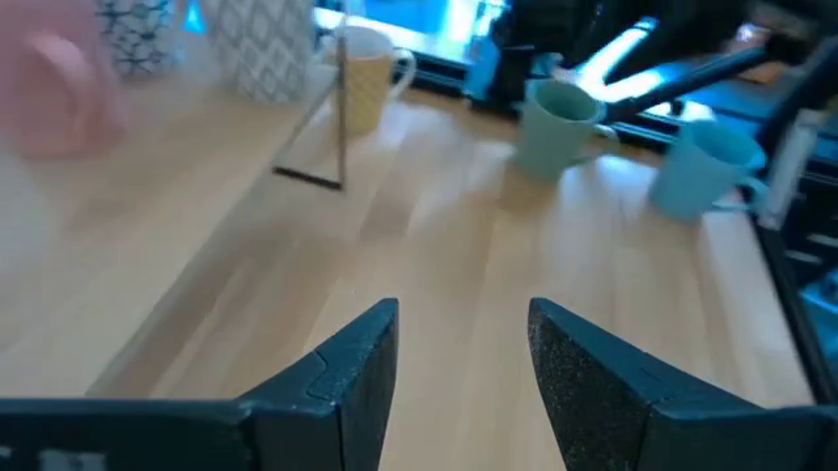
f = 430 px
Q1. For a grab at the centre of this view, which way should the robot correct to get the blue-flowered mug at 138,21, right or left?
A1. left

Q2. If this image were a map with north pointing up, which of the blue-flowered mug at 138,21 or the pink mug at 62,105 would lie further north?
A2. the blue-flowered mug

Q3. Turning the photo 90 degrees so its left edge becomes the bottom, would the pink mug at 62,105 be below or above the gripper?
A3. below

